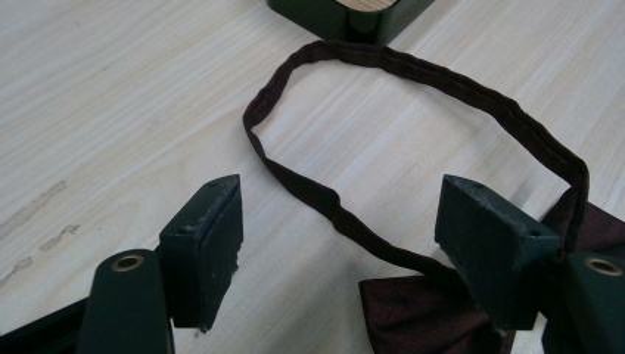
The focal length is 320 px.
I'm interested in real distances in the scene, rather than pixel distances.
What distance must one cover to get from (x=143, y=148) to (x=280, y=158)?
0.246ft

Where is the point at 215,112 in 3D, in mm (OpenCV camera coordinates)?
(-54, -36, 180)

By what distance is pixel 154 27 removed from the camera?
0.213 metres

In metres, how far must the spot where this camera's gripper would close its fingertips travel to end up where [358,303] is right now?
0.051

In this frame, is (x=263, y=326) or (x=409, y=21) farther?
(x=409, y=21)

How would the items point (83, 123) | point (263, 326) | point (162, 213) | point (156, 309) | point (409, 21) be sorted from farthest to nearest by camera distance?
point (409, 21) > point (83, 123) > point (162, 213) > point (263, 326) > point (156, 309)

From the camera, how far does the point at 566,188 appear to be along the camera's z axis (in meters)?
0.154

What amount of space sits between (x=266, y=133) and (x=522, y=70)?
155 millimetres

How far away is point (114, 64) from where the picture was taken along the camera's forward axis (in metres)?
0.199

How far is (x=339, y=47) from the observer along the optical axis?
18.9cm

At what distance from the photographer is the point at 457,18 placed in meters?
0.208

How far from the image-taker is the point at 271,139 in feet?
0.561

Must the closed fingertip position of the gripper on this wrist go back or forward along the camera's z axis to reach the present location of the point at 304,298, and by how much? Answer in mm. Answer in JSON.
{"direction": "forward", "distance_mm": 22}

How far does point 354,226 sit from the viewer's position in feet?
0.478

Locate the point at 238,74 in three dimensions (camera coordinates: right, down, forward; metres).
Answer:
(-0.045, -0.062, 0.192)

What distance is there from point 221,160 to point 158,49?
0.316ft

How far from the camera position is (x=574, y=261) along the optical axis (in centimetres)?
6.3

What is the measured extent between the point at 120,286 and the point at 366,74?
16.7cm

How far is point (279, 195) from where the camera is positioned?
15.7 centimetres

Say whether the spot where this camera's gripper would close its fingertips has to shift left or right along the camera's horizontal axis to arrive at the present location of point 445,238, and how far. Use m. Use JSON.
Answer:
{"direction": "right", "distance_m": 0.031}

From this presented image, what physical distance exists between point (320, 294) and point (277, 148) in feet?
0.248

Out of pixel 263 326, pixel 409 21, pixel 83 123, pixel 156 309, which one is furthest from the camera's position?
pixel 409 21

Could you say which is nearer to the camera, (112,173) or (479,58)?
(112,173)

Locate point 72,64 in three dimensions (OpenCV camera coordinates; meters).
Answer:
(-0.151, -0.071, 0.200)

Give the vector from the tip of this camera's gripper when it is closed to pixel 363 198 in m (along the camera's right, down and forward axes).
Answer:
(0.015, 0.003, 0.042)

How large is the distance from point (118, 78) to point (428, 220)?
19.5 cm

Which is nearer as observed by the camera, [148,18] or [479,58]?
[479,58]
